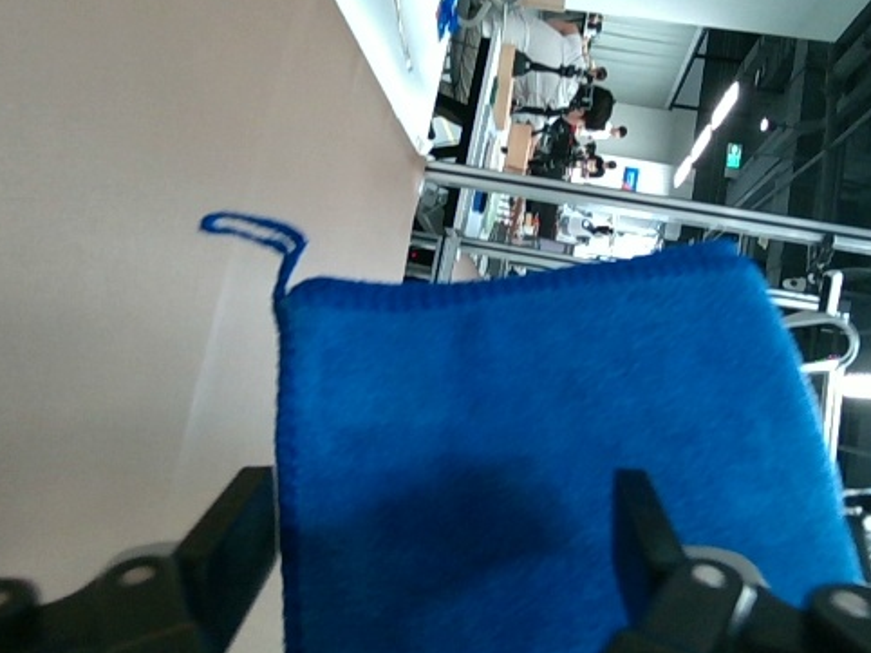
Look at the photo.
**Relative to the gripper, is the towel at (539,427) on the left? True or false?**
False

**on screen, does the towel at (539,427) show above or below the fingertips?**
In the picture, the towel at (539,427) is above the fingertips.

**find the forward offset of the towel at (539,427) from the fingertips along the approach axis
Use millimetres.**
The towel at (539,427): 11 mm.

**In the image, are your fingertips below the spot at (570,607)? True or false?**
False.

